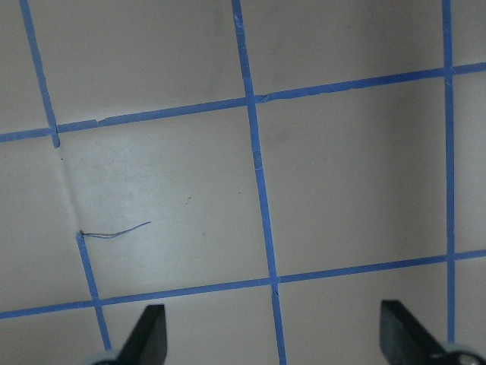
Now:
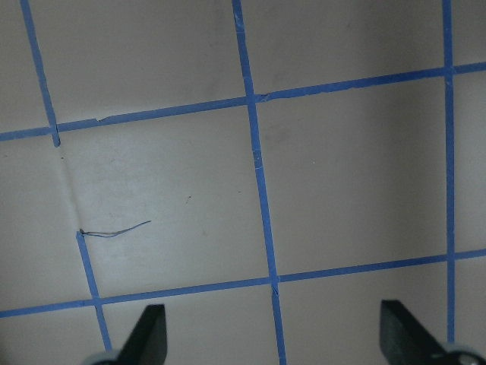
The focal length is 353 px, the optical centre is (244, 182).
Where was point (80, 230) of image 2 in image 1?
[80, 231]
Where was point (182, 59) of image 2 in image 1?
[182, 60]
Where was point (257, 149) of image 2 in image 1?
[257, 150]
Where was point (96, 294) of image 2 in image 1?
[96, 295]
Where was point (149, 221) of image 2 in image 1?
[149, 222]
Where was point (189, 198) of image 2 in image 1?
[189, 198]
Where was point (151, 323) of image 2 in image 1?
on the gripper
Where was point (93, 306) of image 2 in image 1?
[92, 307]
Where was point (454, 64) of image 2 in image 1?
[454, 64]
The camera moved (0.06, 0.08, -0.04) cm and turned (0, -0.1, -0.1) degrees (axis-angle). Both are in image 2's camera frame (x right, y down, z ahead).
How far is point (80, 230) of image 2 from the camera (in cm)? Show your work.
Same point in image 1: (80, 231)
Lens distortion: small
Without the rotation = (80, 231) rotated by (0, 0.1, 0.1) degrees = (81, 231)
Disparity in x = 81 - 80 = 1 px, too small to triangulate
Depth by eye ~ 46.6 cm
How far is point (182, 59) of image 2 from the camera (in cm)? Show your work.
Same point in image 1: (182, 60)
Lens distortion: small
Without the rotation = (182, 60) rotated by (0, 0.1, 0.1) degrees = (183, 60)
Disparity in x = 183 - 182 = 1 px, too small to triangulate
Depth by eye ~ 41.9 cm
